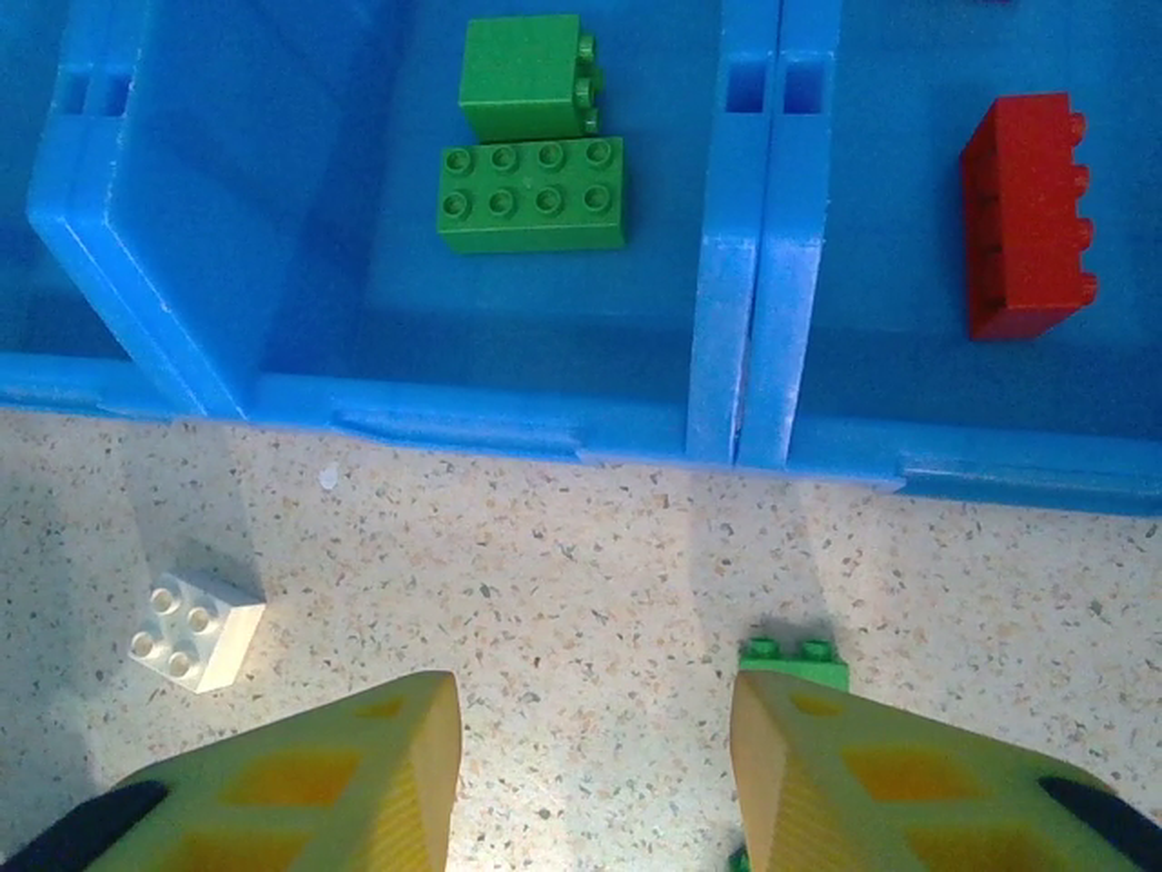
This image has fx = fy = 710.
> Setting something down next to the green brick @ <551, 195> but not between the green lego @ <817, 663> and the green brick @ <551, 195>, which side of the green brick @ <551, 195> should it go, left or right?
Left.
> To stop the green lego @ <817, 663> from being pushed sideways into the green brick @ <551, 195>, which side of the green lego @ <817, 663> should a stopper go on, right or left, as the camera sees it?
Left.
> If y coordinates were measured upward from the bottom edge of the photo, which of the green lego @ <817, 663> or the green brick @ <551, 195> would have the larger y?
The green brick.
